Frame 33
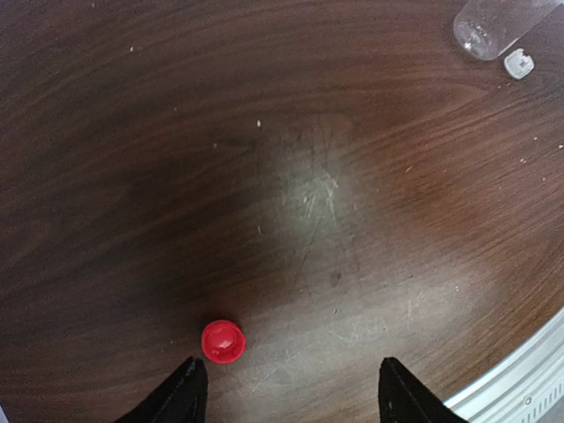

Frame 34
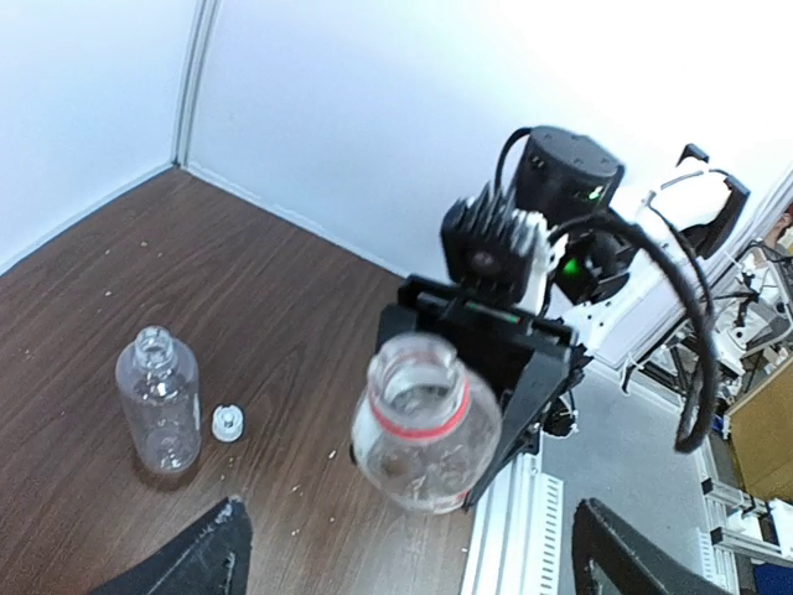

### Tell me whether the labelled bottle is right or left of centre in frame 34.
left

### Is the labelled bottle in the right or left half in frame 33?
right

